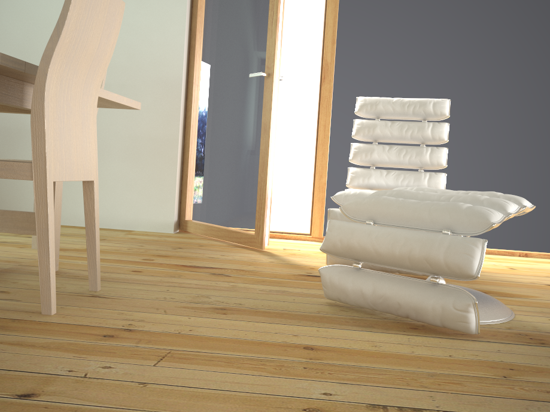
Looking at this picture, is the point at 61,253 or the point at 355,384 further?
the point at 61,253

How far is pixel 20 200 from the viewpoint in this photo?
3707 millimetres

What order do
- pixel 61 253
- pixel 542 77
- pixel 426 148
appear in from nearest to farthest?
pixel 61 253 → pixel 426 148 → pixel 542 77

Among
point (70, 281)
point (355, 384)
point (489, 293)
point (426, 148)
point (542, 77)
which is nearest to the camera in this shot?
point (355, 384)

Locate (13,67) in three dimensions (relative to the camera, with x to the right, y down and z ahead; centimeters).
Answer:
(-80, -42, 162)

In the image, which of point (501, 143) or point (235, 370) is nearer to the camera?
point (235, 370)

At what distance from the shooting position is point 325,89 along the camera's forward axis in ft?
11.8

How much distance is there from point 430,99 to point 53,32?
2277mm

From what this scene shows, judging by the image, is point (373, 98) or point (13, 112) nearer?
point (13, 112)

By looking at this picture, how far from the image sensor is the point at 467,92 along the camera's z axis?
3534mm

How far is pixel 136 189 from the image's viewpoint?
3.63 m

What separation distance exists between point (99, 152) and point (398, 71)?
6.94ft

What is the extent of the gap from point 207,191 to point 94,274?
166 centimetres

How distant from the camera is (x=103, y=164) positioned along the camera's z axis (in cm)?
364

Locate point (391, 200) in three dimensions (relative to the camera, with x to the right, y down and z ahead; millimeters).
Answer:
(408, -19, 1858)

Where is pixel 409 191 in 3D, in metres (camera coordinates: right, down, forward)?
(0.51, -0.05, 1.99)

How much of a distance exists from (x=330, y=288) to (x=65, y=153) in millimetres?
975

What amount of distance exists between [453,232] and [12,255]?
1.93m

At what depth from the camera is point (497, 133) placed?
139 inches

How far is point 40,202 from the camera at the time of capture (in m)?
1.54

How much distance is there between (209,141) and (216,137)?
85mm

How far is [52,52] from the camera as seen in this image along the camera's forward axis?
151 centimetres

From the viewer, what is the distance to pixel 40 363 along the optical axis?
3.93ft
